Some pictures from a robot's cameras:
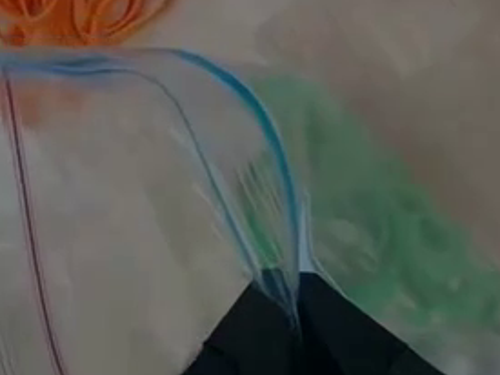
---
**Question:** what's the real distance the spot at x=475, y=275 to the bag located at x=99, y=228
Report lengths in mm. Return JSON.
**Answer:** {"answer_mm": 184}

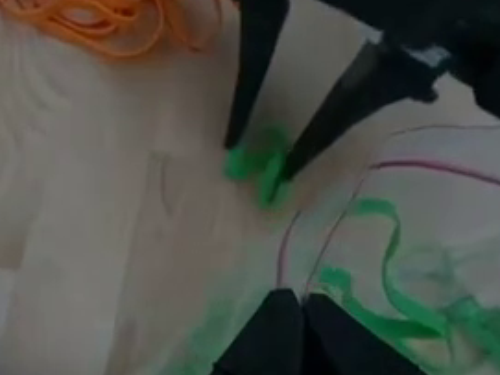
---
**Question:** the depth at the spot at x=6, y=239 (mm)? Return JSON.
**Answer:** {"answer_mm": 242}

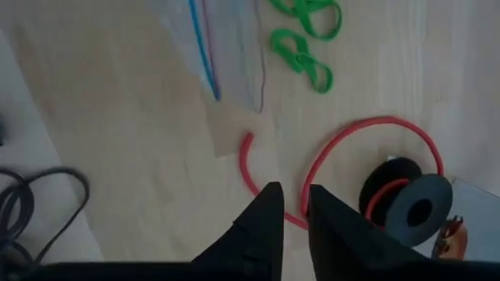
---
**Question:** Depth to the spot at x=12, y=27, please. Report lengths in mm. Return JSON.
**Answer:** {"answer_mm": 155}

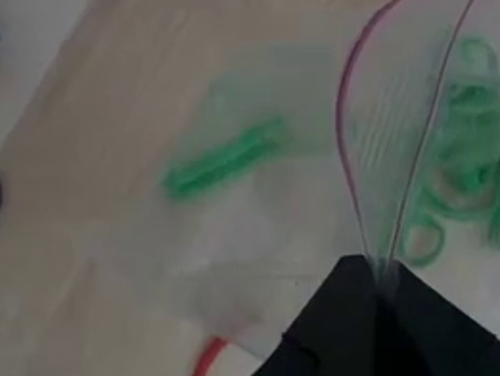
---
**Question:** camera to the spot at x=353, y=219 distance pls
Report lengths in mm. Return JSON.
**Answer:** {"answer_mm": 268}

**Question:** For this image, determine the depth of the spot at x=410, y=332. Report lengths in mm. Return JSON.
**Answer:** {"answer_mm": 72}

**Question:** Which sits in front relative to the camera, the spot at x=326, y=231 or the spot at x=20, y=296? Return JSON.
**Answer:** {"answer": "spot at x=20, y=296"}

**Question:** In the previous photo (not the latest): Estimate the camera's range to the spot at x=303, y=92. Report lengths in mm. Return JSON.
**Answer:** {"answer_mm": 215}

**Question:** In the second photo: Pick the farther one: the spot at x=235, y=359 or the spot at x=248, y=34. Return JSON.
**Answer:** {"answer": "spot at x=248, y=34"}

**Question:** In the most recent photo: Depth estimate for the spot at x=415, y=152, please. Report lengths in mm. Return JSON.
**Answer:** {"answer_mm": 274}

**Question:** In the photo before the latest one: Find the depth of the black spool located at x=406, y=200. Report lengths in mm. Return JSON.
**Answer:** {"answer_mm": 233}

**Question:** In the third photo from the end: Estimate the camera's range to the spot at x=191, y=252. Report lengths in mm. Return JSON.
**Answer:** {"answer_mm": 268}

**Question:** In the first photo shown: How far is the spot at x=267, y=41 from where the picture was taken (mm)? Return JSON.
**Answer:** {"answer_mm": 270}

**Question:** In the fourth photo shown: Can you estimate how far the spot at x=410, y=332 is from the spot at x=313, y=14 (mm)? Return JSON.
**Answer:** {"answer_mm": 193}

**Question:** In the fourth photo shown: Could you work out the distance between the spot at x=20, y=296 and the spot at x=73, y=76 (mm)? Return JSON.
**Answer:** {"answer_mm": 77}

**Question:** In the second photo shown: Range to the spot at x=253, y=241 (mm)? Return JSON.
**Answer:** {"answer_mm": 279}

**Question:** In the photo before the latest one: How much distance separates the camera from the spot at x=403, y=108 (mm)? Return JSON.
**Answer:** {"answer_mm": 246}

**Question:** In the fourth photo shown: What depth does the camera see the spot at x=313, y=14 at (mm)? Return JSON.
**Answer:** {"answer_mm": 245}

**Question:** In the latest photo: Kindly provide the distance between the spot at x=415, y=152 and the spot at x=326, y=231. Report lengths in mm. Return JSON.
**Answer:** {"answer_mm": 54}

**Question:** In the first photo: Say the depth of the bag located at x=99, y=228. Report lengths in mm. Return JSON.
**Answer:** {"answer_mm": 309}

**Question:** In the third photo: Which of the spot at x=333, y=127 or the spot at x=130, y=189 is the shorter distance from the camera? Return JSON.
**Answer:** {"answer": "spot at x=130, y=189"}

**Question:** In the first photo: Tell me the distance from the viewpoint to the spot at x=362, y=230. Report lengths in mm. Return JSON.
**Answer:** {"answer_mm": 261}

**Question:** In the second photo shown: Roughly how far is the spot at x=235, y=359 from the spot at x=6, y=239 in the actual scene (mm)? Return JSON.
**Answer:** {"answer_mm": 193}

